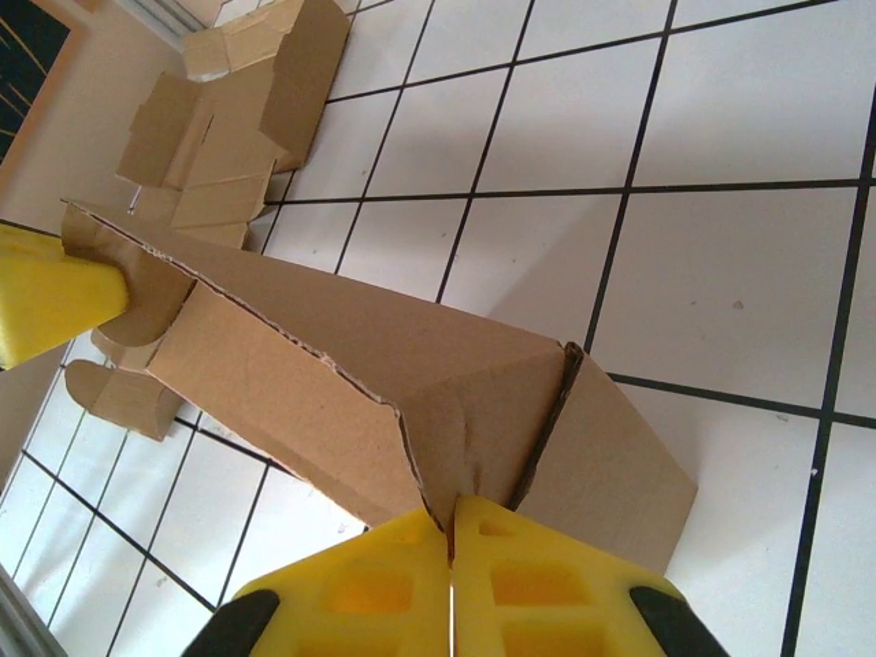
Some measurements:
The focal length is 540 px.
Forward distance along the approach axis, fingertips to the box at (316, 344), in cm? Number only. 0.7
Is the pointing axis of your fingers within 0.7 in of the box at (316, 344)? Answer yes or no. no
